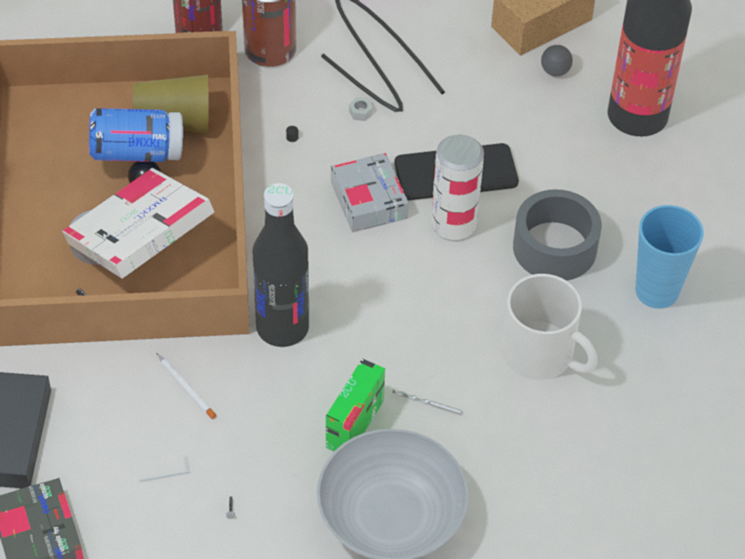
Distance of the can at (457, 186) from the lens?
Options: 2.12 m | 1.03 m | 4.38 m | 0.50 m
2.12 m
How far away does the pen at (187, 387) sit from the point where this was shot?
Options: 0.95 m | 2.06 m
2.06 m
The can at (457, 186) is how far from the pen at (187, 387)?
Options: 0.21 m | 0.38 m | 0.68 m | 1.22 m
0.38 m
